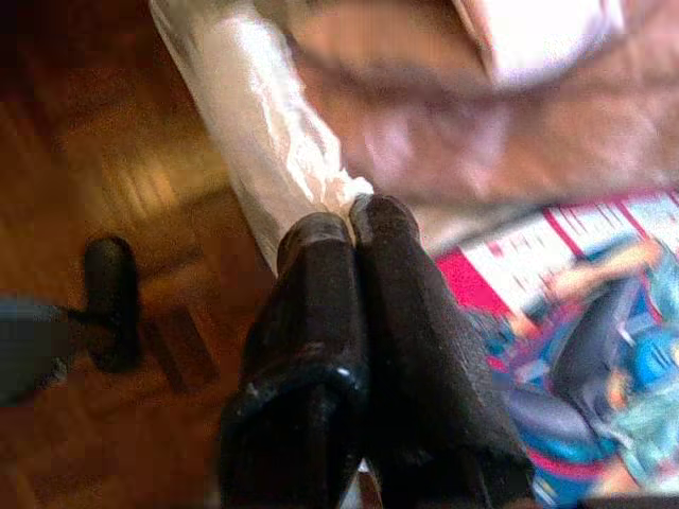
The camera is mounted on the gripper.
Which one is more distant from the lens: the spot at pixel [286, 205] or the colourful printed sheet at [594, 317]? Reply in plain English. In this photo, of the spot at pixel [286, 205] and the colourful printed sheet at [594, 317], the more distant one is the colourful printed sheet at [594, 317].
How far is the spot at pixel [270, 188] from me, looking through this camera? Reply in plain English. The spot at pixel [270, 188] is at a depth of 0.118 m.
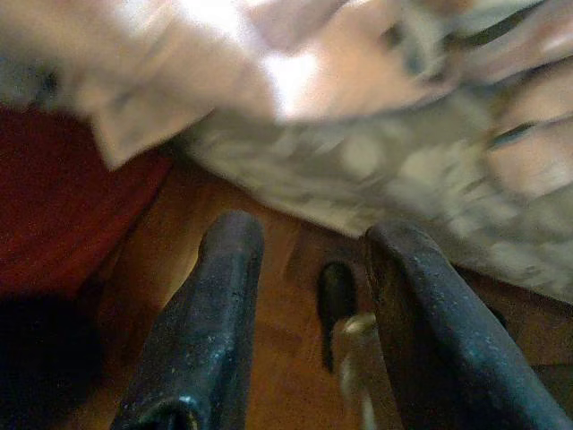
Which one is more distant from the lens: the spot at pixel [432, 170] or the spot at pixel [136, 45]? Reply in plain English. In this photo, of the spot at pixel [432, 170] and the spot at pixel [136, 45], the more distant one is the spot at pixel [432, 170].
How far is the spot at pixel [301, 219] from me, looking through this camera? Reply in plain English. The spot at pixel [301, 219] is at a depth of 0.671 m.
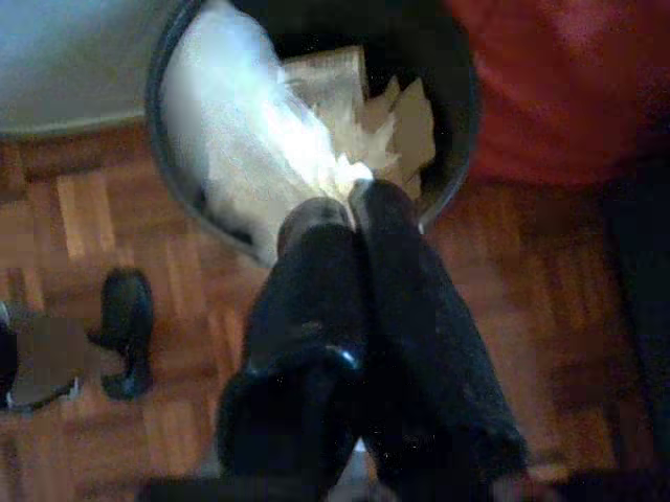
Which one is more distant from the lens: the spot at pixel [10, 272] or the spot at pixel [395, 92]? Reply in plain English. In this photo, of the spot at pixel [10, 272] and the spot at pixel [395, 92], the more distant one is the spot at pixel [10, 272].
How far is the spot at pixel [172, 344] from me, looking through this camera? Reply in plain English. The spot at pixel [172, 344] is at a depth of 0.646 m.
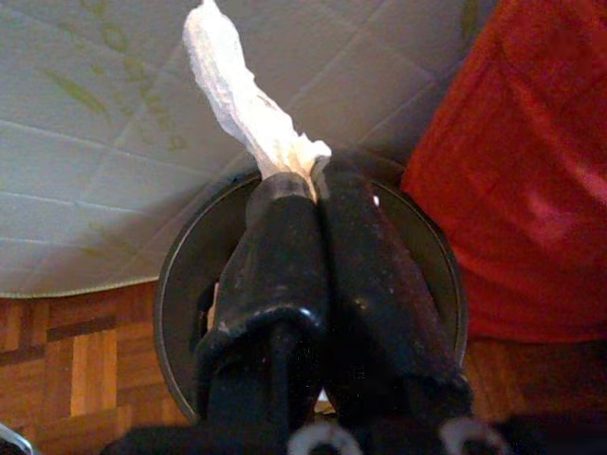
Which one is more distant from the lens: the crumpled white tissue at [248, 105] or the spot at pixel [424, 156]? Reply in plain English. In this photo, of the crumpled white tissue at [248, 105] and the spot at pixel [424, 156], the more distant one is the spot at pixel [424, 156].
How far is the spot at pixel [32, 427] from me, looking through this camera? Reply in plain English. The spot at pixel [32, 427] is at a depth of 0.611 m.
